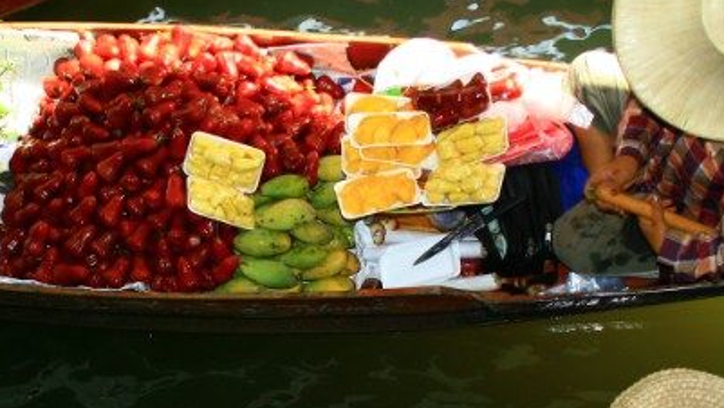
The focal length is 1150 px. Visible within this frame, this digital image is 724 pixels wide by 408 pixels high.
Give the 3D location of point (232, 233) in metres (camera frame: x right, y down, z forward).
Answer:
(-0.60, 0.14, 5.31)

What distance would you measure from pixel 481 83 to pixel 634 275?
42.9 inches

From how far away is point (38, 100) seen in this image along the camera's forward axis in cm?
590

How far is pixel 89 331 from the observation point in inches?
240

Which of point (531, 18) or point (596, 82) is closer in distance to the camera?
point (596, 82)

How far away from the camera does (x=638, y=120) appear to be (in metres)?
5.06

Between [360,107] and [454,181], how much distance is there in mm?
590

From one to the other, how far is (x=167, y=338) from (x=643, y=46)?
3033 mm

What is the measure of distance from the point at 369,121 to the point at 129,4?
8.64 ft

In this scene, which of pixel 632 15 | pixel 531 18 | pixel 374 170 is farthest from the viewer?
pixel 531 18

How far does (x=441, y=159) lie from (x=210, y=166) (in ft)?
3.43

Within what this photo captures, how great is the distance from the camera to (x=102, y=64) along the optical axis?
569cm

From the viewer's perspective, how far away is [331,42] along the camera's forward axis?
5.80m

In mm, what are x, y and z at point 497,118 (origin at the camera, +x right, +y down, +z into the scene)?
(599, -379, 5166)

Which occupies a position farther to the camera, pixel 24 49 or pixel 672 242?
pixel 24 49

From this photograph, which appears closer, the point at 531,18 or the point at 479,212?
the point at 479,212

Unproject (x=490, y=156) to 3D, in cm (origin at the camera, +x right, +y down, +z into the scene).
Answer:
(56, -21, 512)

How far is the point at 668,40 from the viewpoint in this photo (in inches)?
167

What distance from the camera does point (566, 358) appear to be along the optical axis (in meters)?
6.00

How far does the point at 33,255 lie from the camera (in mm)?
5329

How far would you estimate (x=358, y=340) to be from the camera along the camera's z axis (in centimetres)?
605

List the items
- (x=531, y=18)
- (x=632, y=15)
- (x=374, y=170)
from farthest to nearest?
1. (x=531, y=18)
2. (x=374, y=170)
3. (x=632, y=15)

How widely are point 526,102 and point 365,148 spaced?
0.77m
